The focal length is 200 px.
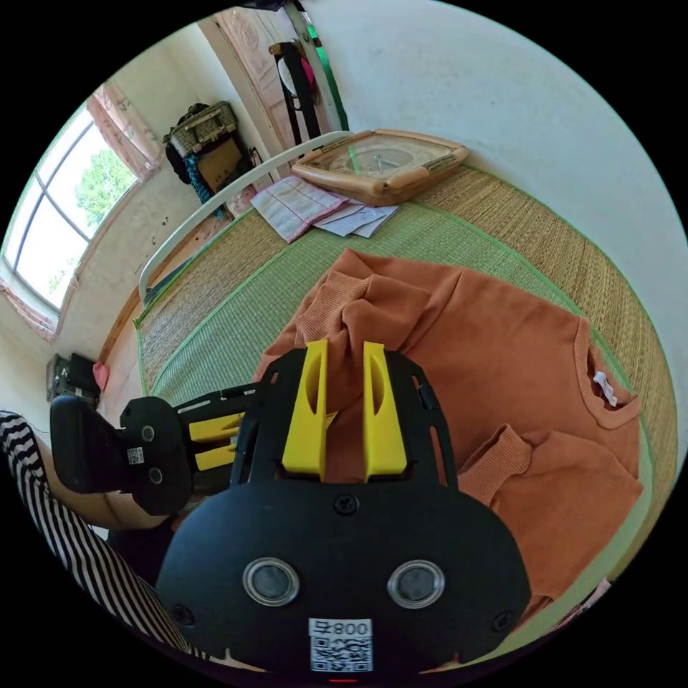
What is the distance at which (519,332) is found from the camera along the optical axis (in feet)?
0.685

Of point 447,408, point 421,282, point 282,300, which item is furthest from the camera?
point 282,300

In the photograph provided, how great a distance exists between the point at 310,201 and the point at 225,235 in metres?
0.278

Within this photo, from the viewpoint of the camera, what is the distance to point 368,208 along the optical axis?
35.0 cm

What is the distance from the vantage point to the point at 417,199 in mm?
336

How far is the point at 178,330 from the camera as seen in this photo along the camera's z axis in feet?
1.237

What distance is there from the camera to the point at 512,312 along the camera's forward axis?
0.215 metres

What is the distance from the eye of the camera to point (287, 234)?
37.9 cm

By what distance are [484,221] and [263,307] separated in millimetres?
443

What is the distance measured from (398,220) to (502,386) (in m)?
0.328

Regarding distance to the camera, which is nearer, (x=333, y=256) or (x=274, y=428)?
(x=274, y=428)

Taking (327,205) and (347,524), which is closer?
(347,524)

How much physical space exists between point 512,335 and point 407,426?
0.242m

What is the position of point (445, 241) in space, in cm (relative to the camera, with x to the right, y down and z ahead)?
(16.5, -18.3, 28.8)

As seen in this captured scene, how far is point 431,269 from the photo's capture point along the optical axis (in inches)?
10.00

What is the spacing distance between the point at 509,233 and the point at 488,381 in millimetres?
293

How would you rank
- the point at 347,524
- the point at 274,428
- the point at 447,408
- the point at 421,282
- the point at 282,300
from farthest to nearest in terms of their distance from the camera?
1. the point at 282,300
2. the point at 421,282
3. the point at 447,408
4. the point at 274,428
5. the point at 347,524

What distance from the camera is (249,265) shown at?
383 millimetres

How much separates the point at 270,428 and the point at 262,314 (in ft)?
0.965

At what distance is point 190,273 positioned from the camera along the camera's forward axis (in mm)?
450

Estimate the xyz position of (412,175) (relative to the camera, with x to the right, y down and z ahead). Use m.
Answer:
(0.123, -0.328, 0.285)

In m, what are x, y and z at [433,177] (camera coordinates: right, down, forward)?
(0.174, -0.350, 0.297)

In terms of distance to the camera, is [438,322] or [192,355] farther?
[192,355]
